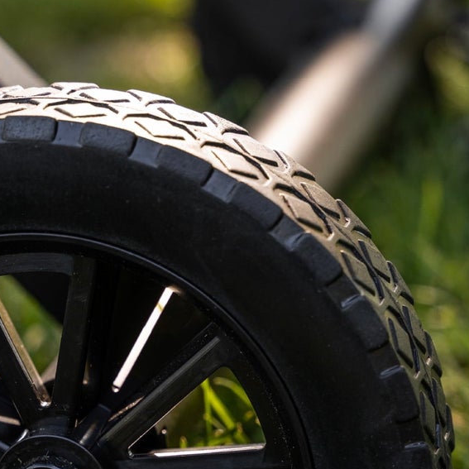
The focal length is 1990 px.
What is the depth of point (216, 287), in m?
0.47
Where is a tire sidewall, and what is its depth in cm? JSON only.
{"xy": [126, 225], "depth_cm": 47.1}
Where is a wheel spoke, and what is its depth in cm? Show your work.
Location: (203, 466)
Opposite edges: (115, 466), (288, 465)
Size in pixels = sqrt((288 - 115)^2 + (466 - 465)^2) = 173 px
Real size ≈ 4.2 cm
Distance = focal length * real size / size in pixels = 1990 * 4.2 / 173 = 48.3 cm
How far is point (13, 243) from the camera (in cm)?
48.2
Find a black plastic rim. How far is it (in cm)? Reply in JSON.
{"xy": [59, 460], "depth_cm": 48.1}
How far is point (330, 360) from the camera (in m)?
0.46
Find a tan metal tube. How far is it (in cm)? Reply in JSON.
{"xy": [351, 81], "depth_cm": 72.8}
